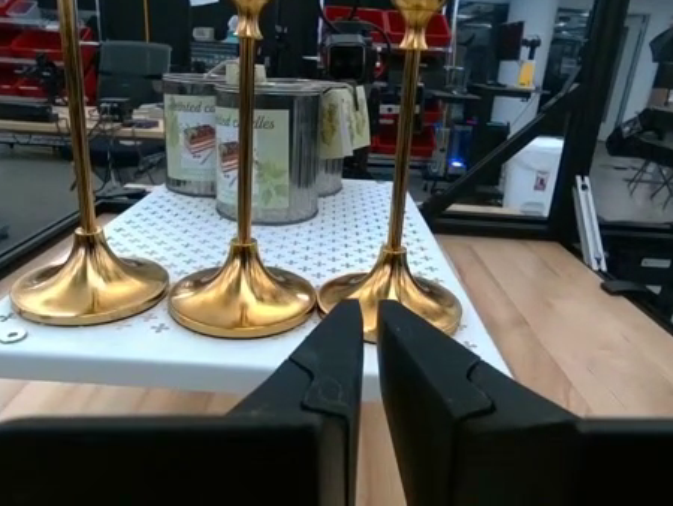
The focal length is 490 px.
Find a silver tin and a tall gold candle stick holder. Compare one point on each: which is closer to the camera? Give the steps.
Silver tin: pixel (189, 87), depth ≈ 36.4 cm
Tall gold candle stick holder: pixel (94, 289), depth ≈ 20.6 cm
Comparison: 20.6 < 36.4
Closer to the camera: tall gold candle stick holder
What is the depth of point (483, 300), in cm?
55.8
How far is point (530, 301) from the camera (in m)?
0.56
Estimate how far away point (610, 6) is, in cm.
65.2
